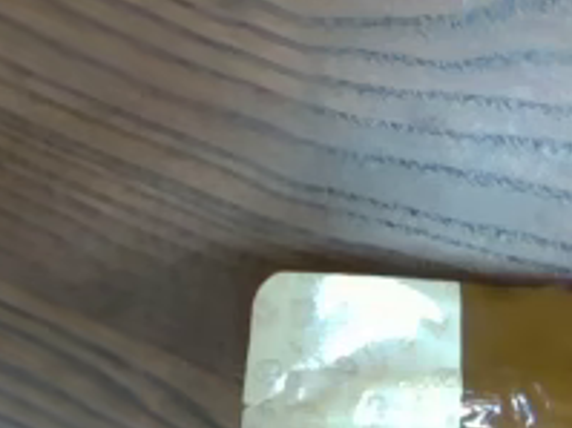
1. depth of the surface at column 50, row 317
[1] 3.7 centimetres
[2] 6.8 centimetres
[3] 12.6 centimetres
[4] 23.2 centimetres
4
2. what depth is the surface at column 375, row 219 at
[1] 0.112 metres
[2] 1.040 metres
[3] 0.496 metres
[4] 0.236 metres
4
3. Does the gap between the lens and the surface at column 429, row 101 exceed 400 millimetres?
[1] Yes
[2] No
2
